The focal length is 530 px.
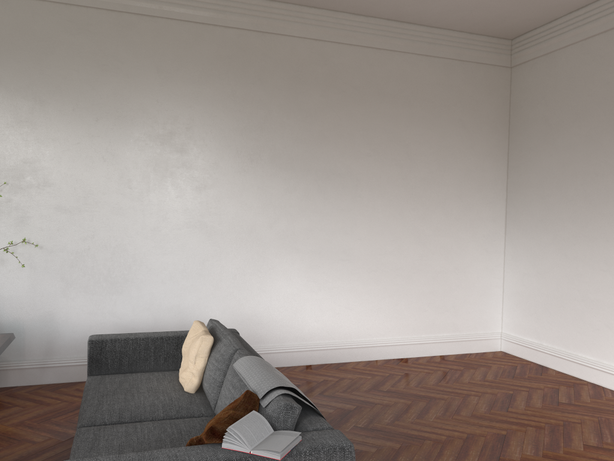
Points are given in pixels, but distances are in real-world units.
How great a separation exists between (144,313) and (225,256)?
1.01m

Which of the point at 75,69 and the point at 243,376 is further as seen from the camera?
the point at 75,69

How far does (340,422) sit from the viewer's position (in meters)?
4.33

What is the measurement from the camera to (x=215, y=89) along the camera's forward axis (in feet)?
18.3

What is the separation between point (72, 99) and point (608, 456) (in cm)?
546

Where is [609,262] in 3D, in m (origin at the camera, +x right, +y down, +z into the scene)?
(3.09, 0.21, 5.43)

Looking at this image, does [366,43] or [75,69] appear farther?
[366,43]

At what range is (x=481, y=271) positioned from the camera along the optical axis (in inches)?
268

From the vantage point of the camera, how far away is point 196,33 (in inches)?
217

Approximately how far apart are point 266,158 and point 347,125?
1.04 meters

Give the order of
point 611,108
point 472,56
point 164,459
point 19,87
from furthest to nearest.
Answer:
point 472,56
point 611,108
point 19,87
point 164,459

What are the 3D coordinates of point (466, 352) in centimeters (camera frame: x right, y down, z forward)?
(202, 140, 676)

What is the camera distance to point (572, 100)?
19.3 feet

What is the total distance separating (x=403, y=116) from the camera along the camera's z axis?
633cm

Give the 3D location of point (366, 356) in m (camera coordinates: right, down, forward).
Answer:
(0.70, 1.36, 6.29)

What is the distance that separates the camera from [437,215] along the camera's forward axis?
21.5 feet

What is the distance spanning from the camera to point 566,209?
5959mm

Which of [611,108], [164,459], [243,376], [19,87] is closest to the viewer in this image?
[164,459]

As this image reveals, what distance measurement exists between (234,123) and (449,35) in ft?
9.56

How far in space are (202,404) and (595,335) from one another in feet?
13.9

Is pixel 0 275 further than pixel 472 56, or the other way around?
pixel 472 56

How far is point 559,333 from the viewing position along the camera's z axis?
6041 millimetres

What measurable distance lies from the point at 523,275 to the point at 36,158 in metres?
5.60
